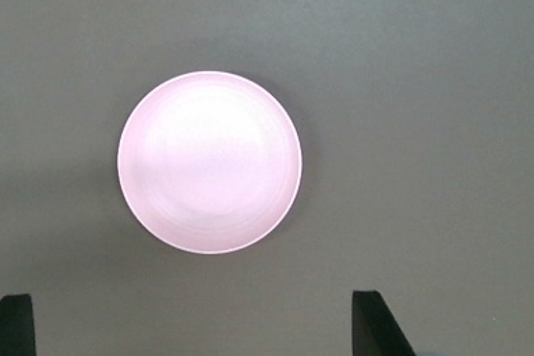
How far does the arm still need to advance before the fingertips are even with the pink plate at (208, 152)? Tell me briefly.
42.8 cm more.
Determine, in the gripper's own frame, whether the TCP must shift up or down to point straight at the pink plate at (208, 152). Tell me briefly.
You'd move down.
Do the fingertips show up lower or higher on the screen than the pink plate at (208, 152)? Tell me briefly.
In the picture, the fingertips appear lower than the pink plate at (208, 152).
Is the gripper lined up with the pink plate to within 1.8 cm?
No
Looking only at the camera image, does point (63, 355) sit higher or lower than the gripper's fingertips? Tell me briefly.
In the camera image, point (63, 355) appears lower than the gripper's fingertips.
